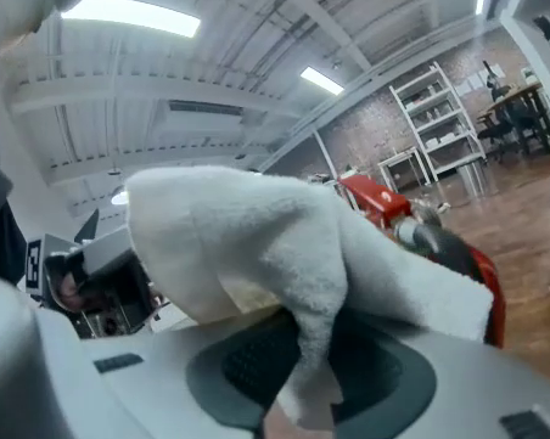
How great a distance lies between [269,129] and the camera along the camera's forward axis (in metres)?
4.75

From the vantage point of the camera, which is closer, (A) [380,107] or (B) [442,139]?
(B) [442,139]

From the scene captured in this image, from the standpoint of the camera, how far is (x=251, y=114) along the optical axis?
398.5cm

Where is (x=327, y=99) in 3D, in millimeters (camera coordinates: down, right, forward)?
(-2834, 1130, 3686)

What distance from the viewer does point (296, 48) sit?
7.684ft

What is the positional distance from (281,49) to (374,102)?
8.001ft

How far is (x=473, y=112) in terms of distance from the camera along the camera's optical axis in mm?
1915

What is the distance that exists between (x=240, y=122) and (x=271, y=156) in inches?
84.49

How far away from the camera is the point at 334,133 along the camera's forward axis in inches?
169.90

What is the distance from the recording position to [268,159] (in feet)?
20.17

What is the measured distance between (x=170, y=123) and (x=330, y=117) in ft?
11.83

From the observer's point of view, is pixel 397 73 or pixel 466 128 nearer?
pixel 466 128

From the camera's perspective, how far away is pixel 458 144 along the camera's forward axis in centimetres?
236.4

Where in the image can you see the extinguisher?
(471, 257)

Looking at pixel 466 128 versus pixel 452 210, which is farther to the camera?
pixel 466 128

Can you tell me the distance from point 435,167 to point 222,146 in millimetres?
5214

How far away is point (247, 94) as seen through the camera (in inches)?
121.66

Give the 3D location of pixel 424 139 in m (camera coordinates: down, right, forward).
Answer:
(-1.697, 3.023, 2.816)

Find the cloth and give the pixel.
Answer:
(258,243)
